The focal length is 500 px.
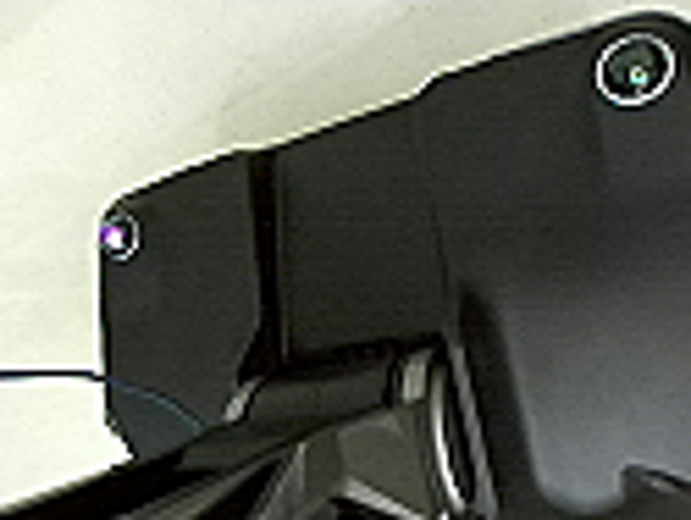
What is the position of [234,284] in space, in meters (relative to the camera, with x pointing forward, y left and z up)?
(0.523, 0.112, -0.026)

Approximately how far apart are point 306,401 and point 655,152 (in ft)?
1.062

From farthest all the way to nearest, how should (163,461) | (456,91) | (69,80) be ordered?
1. (69,80)
2. (456,91)
3. (163,461)

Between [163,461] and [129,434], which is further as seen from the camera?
[129,434]

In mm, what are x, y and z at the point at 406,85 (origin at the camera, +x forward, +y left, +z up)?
(749, -92, 263)

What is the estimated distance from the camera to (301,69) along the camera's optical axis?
32.29 inches

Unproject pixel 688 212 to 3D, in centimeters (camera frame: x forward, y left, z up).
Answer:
(35.3, -25.5, 3.5)

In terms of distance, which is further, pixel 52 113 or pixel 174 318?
pixel 52 113

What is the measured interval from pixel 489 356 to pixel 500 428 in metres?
0.055

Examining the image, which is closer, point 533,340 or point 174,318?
point 533,340

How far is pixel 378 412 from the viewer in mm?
321

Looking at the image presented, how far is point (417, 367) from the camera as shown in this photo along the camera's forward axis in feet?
1.145

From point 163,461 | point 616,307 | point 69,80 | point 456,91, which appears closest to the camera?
point 163,461

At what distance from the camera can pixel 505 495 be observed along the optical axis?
0.372 metres

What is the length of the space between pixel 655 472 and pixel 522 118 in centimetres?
28.3

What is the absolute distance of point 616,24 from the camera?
1.241 ft

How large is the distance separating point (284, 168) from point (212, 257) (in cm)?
12.5

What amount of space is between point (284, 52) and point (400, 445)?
70.4 cm

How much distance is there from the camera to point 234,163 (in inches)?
21.46

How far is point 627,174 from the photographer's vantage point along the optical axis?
1.219ft

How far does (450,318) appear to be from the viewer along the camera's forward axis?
0.409m

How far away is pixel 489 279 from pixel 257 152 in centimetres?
29.8

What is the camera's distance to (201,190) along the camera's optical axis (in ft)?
1.836
